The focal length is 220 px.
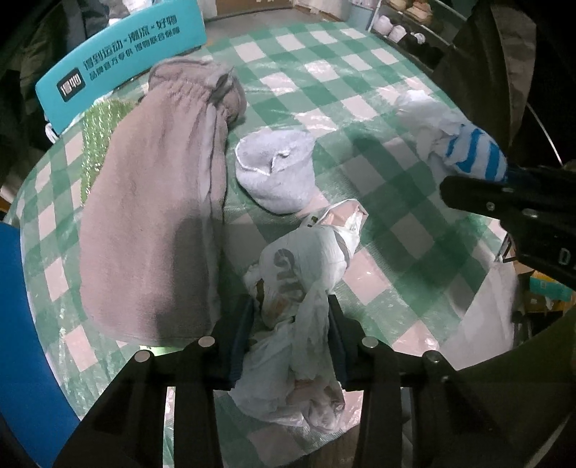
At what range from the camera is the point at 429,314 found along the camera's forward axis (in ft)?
0.44

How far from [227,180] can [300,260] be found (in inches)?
3.99

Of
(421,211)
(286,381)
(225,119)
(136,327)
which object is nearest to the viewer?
(286,381)

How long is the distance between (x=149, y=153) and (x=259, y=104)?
0.13 m

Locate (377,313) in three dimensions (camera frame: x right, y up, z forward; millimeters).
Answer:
(65, -51, 142)

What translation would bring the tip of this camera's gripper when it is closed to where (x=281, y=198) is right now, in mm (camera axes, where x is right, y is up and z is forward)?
(-3, 64, 13)

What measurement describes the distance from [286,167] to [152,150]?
8.7cm

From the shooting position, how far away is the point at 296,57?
8.00 inches

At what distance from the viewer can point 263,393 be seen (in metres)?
0.08

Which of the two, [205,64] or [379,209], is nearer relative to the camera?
[205,64]

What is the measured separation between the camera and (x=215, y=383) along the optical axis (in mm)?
63

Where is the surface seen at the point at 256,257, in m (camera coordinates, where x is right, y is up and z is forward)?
(-0.021, -0.011, 0.157)

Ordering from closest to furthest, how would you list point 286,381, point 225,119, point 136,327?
point 286,381, point 136,327, point 225,119

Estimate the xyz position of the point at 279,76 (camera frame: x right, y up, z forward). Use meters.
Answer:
(-0.008, 0.187, 0.198)

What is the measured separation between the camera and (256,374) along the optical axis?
8.7cm

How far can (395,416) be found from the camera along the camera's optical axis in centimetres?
4.1

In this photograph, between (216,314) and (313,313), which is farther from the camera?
(216,314)

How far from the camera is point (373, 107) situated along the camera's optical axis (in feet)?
0.66

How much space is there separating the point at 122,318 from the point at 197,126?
5.26 inches

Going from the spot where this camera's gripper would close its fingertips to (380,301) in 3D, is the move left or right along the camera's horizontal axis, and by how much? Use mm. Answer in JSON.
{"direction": "right", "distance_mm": 68}

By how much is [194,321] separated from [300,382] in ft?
0.24

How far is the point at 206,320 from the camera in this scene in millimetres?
125

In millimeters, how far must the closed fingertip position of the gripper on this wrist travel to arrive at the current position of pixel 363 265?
65

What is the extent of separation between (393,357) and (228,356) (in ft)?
0.20

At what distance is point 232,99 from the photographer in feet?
0.47

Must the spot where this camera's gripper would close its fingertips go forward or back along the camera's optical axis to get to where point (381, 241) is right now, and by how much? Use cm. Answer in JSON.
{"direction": "forward", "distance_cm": 3.2}

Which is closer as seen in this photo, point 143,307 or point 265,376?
point 265,376
